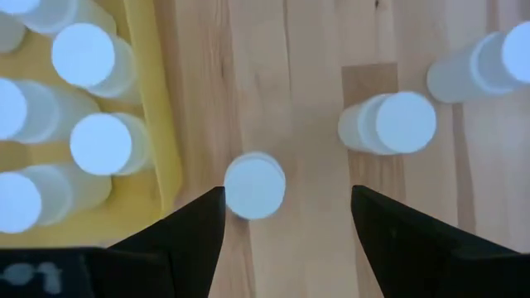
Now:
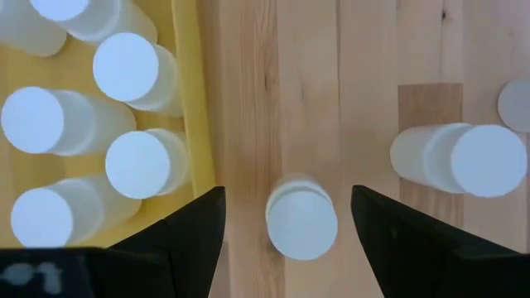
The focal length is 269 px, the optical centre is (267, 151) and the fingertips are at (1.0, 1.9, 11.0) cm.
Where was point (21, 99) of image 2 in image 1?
out of view
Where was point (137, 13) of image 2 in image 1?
[95, 8]
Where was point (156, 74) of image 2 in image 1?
[113, 60]
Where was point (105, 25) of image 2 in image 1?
[63, 18]
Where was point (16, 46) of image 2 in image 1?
out of view
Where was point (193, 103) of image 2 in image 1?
[152, 89]
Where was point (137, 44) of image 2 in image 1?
[92, 33]
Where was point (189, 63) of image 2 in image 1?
[146, 52]
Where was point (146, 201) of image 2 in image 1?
[115, 187]
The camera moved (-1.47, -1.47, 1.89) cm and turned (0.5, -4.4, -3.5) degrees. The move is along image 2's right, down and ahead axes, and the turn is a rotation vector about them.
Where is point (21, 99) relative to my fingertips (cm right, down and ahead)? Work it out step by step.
Same point in image 1: out of view, so can't triangulate
Estimated depth ≈ 13.9 cm
Right of the camera = (x − centre x) × depth / focal length = (21 − 267) × 13.9 / 269 = -12.7 cm
Down from the camera = (y − centre y) × depth / focal length = (99 − 151) × 13.9 / 269 = -2.7 cm
From the fingertips = (right, down, depth) − fingertips = (-12.7, -2.7, 13.9) − (1.0, 1.9, 11.0) = (-13.7, -4.6, 2.9) cm
Between the fingers? no
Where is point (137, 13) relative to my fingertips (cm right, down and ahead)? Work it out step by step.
Same point in image 1: (95, 8)
Lens distortion: small
Corrected for the turn = (95, 8) rotated by (-0.5, 4.4, 3.5) degrees = (132, 8)
Parallax in x = 132 − 137 = -5 px, too small to triangulate
Estimated depth ≈ 17.9 cm
Right of the camera = (x − centre x) × depth / focal length = (137 − 267) × 17.9 / 269 = -8.7 cm
Down from the camera = (y − centre y) × depth / focal length = (13 − 151) × 17.9 / 269 = -9.2 cm
From the fingertips = (right, down, depth) − fingertips = (-8.7, -9.2, 17.9) − (1.0, 1.9, 11.0) = (-9.7, -11.1, 6.9) cm
Between the fingers? no
